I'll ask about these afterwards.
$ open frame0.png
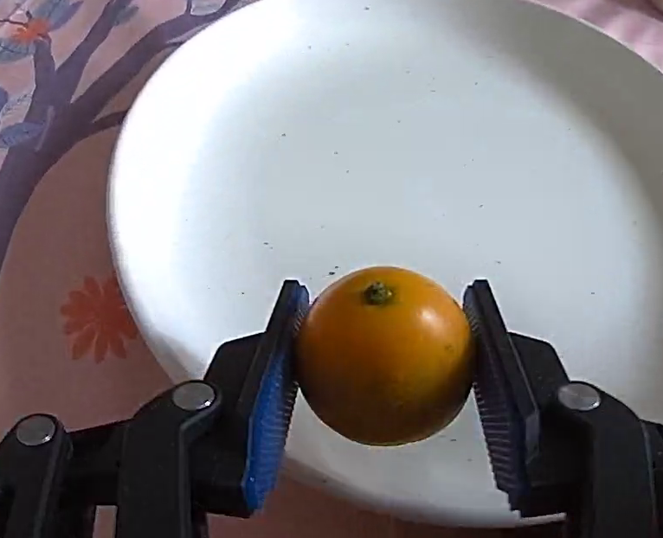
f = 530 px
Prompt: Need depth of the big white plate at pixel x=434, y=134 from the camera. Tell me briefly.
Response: 22.5 cm.

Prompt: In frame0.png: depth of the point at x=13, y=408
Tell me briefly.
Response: It's 15.9 cm away.

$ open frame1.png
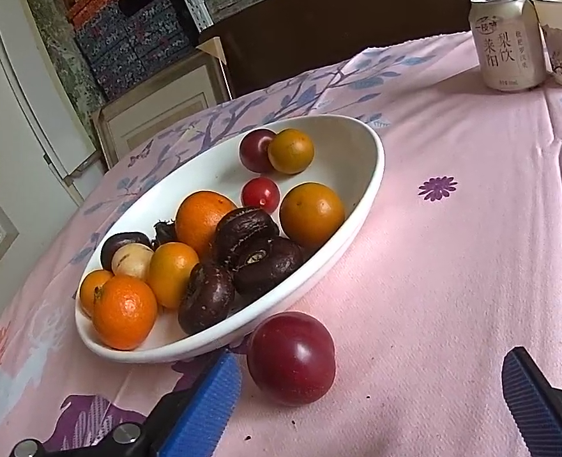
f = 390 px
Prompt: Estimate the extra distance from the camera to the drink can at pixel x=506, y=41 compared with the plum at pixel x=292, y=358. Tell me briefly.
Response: The gap is 11.7 cm.

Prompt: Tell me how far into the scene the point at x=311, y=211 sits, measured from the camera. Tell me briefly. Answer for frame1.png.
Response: Roughly 21.0 cm from the viewpoint.

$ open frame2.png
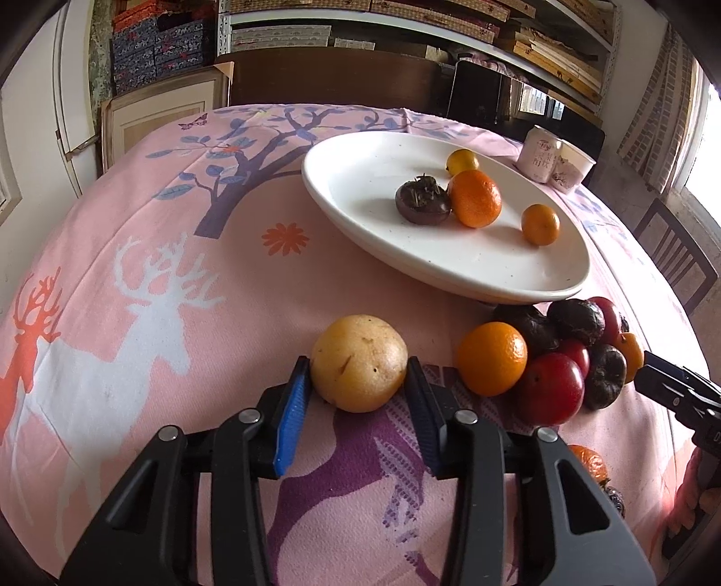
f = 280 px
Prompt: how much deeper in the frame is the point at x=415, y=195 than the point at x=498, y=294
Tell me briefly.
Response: It's 6.1 cm deeper.

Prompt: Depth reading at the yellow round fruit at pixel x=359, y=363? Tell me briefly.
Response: The yellow round fruit at pixel x=359, y=363 sits about 10.2 cm away.

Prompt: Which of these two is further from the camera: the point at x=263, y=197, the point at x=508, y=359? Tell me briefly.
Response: The point at x=263, y=197 is more distant.

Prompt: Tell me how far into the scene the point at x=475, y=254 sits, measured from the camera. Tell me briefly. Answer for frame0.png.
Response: Around 19.3 cm.

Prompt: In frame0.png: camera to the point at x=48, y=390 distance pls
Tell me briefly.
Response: Looks like 16.3 cm.

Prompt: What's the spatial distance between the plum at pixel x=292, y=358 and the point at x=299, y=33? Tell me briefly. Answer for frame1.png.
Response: The distance is about 112.7 cm.

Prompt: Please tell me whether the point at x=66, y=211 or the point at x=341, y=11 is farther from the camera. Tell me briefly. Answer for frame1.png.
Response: It's the point at x=66, y=211.

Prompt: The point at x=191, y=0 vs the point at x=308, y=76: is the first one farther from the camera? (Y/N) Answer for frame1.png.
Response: Y

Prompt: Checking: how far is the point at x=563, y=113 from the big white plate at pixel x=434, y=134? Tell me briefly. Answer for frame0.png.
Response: That's roughly 7.1 cm.

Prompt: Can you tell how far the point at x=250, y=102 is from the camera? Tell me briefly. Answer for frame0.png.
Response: Maybe 21.8 cm.

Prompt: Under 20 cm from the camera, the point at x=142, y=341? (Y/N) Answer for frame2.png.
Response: Y

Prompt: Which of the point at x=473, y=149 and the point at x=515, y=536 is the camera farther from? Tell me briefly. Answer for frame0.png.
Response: That would be the point at x=473, y=149.

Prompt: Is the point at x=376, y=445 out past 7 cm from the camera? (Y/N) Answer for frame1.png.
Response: Y

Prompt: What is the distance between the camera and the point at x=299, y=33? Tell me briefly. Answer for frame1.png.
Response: About 108.2 cm.

